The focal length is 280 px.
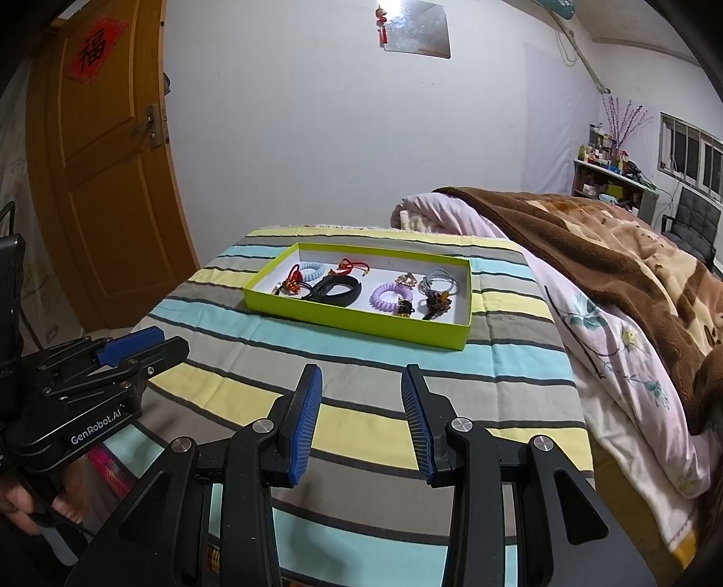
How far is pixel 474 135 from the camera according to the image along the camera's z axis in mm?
1312

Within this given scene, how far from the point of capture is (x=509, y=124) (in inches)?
51.12

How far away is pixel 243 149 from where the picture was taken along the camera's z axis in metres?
1.116

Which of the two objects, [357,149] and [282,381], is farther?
[357,149]

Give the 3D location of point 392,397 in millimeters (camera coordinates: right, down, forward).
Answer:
(29, 83, 236)

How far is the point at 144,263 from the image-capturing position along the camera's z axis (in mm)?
978

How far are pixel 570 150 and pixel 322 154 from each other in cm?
192.4

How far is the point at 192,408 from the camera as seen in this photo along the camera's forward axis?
22.2cm

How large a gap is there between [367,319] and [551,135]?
215.0 centimetres

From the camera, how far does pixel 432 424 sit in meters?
0.080

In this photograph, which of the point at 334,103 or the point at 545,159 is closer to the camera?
the point at 334,103

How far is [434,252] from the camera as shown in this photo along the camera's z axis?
1.505ft

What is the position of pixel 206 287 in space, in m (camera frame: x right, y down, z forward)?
(-0.250, -0.026, 0.406)

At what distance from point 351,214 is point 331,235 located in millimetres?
965

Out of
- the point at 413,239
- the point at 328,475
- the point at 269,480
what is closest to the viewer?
the point at 269,480

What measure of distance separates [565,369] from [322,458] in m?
0.257

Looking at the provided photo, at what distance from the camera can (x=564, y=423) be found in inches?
7.15
